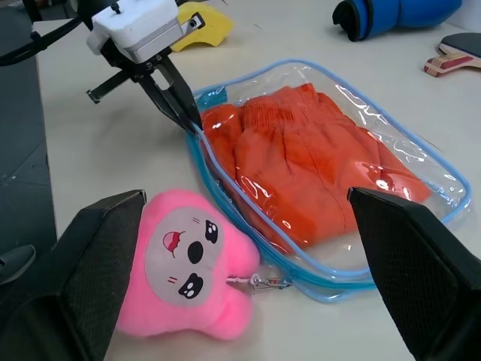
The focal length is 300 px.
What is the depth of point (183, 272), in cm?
16.8
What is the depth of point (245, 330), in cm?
18.8
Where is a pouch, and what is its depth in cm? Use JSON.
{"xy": [291, 137], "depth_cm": 27.7}
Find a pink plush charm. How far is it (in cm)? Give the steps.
Pixel: (189, 250)
Opposite edges: (182, 330), (210, 204)
Span in the image = sqrt((210 - 182)^2 + (330 - 204)^2) = 129 px
Physical span: about 7.7 cm
Depth = focal length * physical span / span in the image = 300 * 7.7 / 129 = 17.9 cm
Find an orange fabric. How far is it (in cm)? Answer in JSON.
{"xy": [293, 152], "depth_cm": 26.6}
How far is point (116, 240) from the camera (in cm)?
7.6
